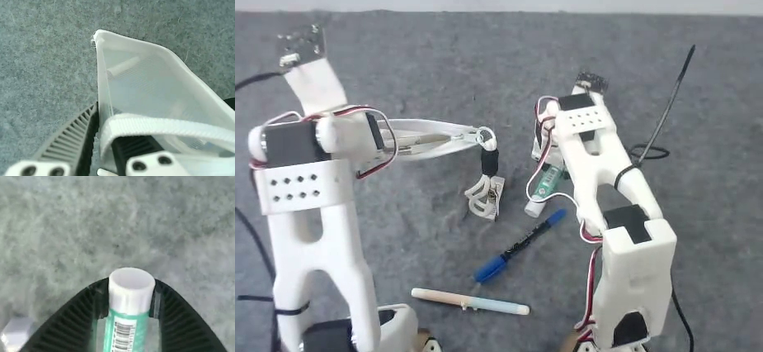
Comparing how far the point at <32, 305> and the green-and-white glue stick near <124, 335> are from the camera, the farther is the point at <32, 305>.
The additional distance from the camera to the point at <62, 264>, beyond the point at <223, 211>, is three centimetres.
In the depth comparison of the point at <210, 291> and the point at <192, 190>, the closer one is the point at <192, 190>.
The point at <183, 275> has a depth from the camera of fourteen centimetres.
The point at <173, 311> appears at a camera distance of eleven centimetres.
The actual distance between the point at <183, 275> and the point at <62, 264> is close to seven centimetres.
